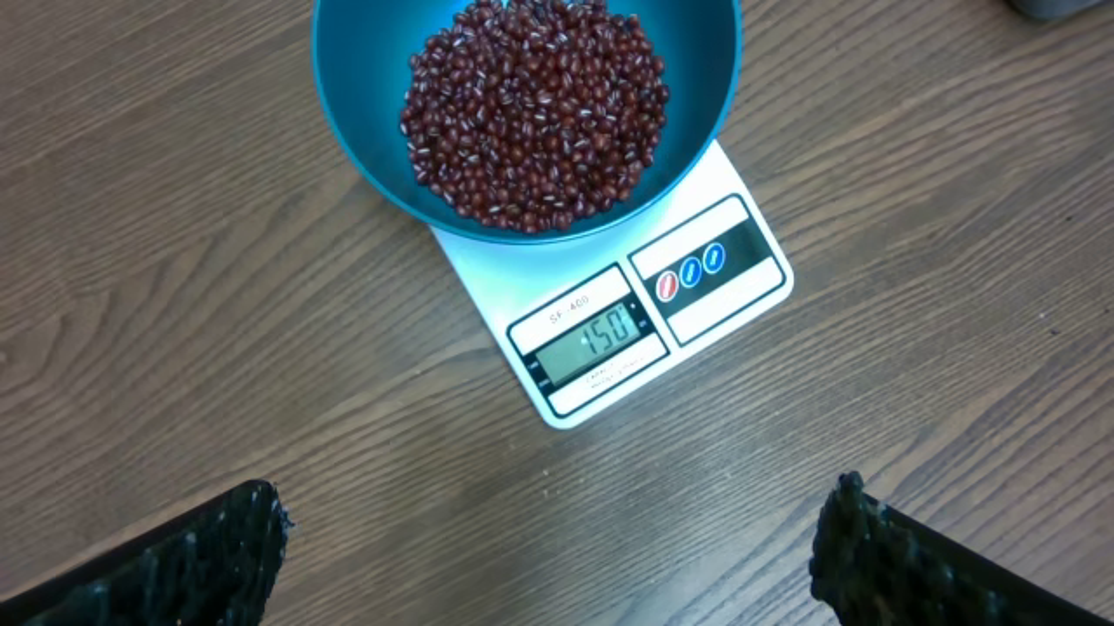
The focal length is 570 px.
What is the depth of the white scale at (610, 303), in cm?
29.6
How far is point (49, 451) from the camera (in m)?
0.31
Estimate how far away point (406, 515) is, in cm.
30.2
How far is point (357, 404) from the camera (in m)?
0.31
